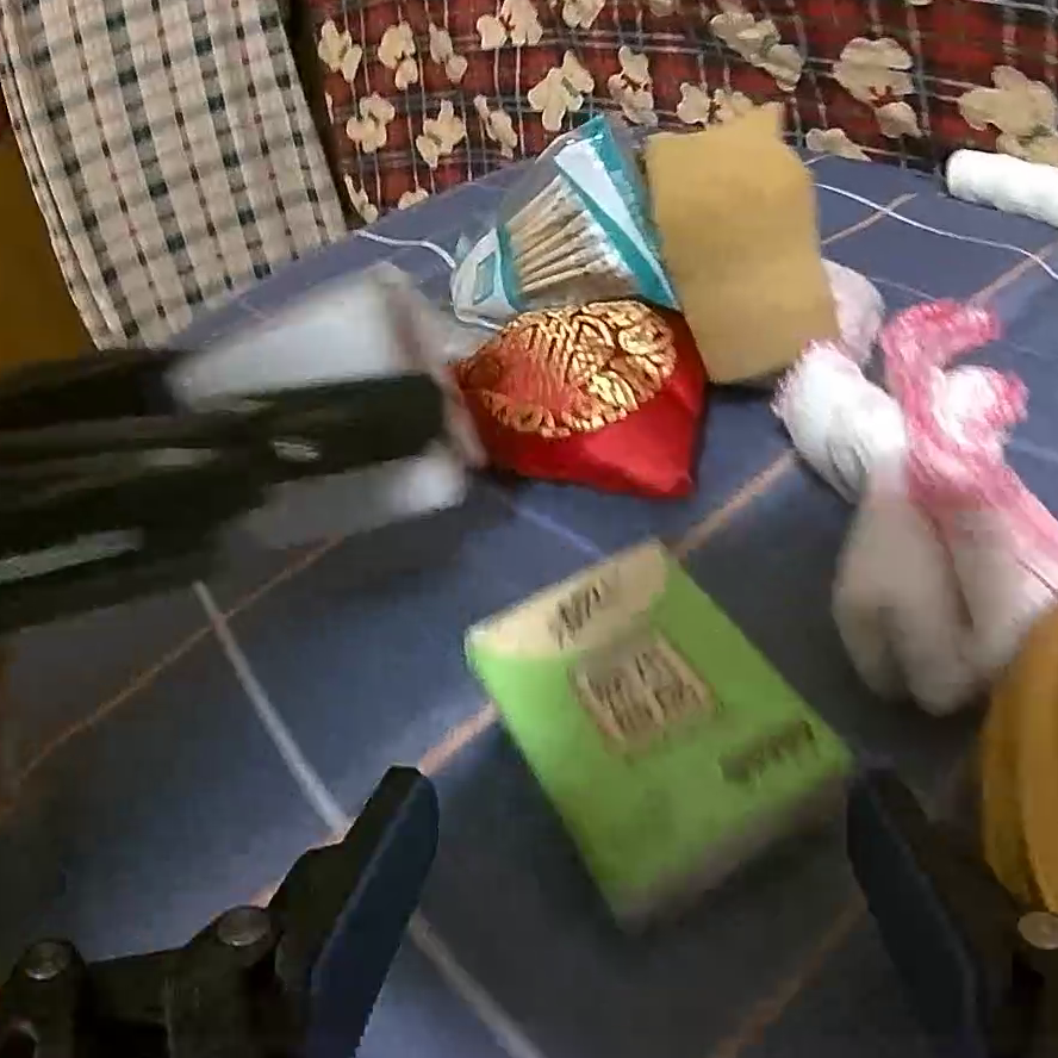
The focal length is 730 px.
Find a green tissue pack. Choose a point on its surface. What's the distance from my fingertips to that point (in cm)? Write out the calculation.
Where the fingertips would meet: at (645, 790), depth ≈ 12.9 cm
Green tissue pack: at (655, 710), depth ≈ 13.1 cm
Forward = object depth − fingertip depth = 13.1 − 12.9 = 0.2 cm
Right of the fingertips ≈ 0.2 cm
Down from the fingertips ≈ -1.4 cm
Total distance = √(forward² + right² + down²) = √(0.2² + 0.2² + (-1.4)²) = 1.4 cm
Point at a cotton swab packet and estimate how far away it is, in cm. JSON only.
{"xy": [566, 240], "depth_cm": 20.7}
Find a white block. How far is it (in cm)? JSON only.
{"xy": [310, 353], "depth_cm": 13.8}
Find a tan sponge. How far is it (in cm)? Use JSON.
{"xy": [739, 240], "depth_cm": 16.8}
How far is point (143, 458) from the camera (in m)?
0.087
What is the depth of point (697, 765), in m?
0.123
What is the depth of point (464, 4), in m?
0.534
